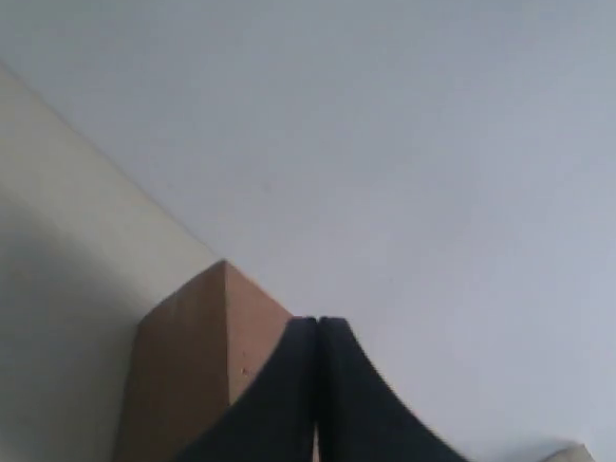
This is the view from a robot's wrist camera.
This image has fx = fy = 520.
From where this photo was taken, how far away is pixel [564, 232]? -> 0.736 m
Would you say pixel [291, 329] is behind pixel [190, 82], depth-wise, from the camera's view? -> nope
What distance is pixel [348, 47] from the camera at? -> 0.599 m
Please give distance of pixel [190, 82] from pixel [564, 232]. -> 0.545 m
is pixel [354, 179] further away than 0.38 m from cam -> yep
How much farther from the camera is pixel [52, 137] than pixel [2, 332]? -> 0.222 m
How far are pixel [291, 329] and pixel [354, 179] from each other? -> 0.582 m
